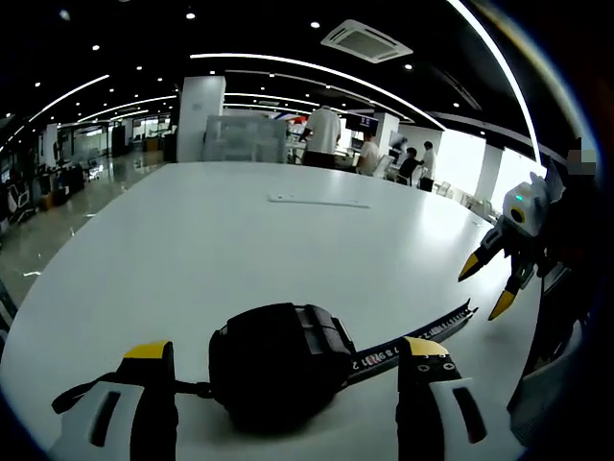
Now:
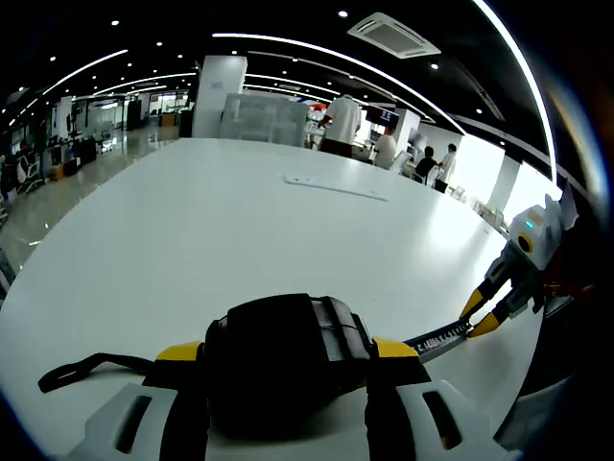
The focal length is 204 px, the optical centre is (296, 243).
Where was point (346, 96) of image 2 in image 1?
[325, 107]
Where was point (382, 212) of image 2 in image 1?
[369, 219]
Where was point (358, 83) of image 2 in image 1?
[335, 92]
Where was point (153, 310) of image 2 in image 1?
[156, 333]
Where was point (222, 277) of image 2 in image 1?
[219, 296]
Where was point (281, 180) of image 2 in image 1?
[266, 198]
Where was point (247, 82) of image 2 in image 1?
[226, 101]
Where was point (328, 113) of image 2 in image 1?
[308, 126]
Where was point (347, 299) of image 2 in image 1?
[342, 305]
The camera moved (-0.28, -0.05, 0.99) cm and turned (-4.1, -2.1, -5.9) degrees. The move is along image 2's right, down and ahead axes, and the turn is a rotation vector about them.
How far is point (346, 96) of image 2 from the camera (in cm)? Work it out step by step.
In image 1: (325, 107)
Lens distortion: too large to triangulate
Depth ≈ 229.9 cm
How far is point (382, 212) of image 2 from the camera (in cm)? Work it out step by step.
In image 1: (369, 219)
Lens distortion: too large to triangulate
Depth ≈ 43.4 cm
